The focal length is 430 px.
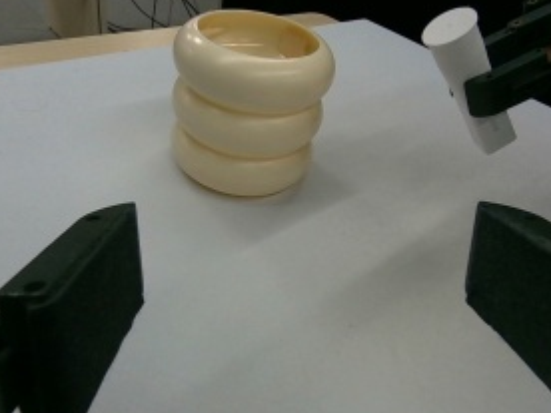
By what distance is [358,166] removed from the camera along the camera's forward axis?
1.201 feet

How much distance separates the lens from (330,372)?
219 millimetres

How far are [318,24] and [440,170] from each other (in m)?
0.427

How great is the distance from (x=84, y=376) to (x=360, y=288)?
0.689 feet

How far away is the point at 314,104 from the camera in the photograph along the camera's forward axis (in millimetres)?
277

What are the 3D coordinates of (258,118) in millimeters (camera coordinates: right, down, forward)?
(-10, -53, 259)

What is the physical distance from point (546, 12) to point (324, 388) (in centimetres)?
23.6

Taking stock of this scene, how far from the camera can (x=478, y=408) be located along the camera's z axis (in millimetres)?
219

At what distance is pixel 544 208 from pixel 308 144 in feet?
0.719

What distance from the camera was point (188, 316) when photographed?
22.9cm

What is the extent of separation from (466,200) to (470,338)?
0.141 m

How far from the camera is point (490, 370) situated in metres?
0.237

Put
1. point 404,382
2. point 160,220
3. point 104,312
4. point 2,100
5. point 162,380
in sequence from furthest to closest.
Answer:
point 2,100
point 160,220
point 404,382
point 162,380
point 104,312

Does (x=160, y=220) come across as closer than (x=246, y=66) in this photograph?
No

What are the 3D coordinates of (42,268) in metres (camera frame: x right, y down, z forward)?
(-0.039, 0.010, 0.071)

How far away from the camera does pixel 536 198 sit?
0.379 m

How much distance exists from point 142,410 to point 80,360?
13.7 cm

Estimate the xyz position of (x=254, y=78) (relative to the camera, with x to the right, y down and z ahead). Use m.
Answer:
(-0.012, -0.072, 0.242)

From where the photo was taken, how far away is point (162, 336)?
218 millimetres

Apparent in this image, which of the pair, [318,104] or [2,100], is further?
[2,100]

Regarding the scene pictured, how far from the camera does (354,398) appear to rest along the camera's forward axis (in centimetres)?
21.2

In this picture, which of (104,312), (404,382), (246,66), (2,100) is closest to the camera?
(104,312)

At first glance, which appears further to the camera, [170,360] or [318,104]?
[318,104]
